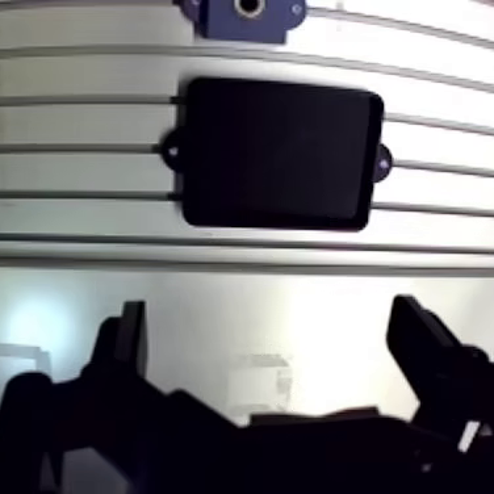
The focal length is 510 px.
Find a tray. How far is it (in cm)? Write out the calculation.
Location: (283, 150)
Endpoints: (271, 228), (277, 82)
Span in pixels = √((277 − 271)² + (228 − 82)²) = 146 px
Actual span ≈ 15.0 cm
Depth = focal length × actual span ÷ span in pixels = 510 × 15.0 ÷ 146 = 52.4 cm
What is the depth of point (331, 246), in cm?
54.9
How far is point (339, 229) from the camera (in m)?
0.523
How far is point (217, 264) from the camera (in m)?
0.554
